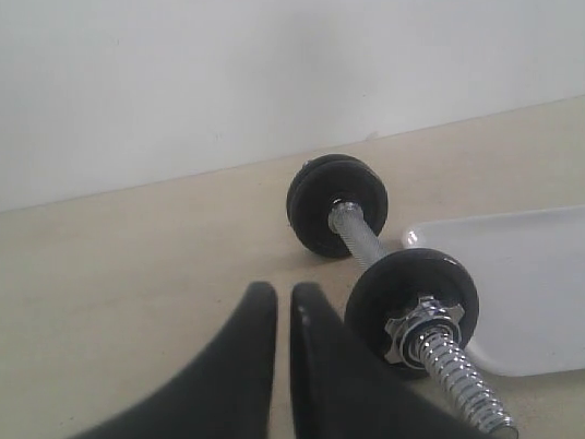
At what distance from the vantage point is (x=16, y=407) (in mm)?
388

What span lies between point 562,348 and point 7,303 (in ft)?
1.529

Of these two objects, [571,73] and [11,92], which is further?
[571,73]

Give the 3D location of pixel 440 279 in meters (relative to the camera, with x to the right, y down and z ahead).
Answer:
(0.093, 0.037, 0.342)

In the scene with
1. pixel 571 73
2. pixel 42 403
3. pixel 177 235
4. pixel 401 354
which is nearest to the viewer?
pixel 401 354

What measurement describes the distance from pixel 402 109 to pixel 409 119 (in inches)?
0.85

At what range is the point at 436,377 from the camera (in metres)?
0.312

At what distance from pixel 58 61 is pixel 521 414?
55.1cm

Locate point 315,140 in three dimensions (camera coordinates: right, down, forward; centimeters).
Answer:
(3.2, -10.9, 73.4)

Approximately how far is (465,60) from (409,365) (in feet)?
1.737

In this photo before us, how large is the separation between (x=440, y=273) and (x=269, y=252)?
22.3cm

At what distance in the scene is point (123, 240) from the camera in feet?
1.901

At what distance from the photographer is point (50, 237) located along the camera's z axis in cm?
60.1

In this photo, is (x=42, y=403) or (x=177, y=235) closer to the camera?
(x=42, y=403)

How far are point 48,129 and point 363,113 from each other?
398 millimetres

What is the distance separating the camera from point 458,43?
71.6 centimetres

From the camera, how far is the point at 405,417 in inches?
2.58

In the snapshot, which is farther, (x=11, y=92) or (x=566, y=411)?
(x=11, y=92)

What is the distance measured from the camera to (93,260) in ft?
1.805

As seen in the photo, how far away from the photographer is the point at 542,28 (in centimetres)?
74.1

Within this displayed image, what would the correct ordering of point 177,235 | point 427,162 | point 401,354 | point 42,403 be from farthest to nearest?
1. point 427,162
2. point 177,235
3. point 42,403
4. point 401,354

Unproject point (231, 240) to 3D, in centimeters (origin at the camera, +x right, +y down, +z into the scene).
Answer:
(-6.3, 2.2, 55.9)

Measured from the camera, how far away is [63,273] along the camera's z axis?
0.535 m
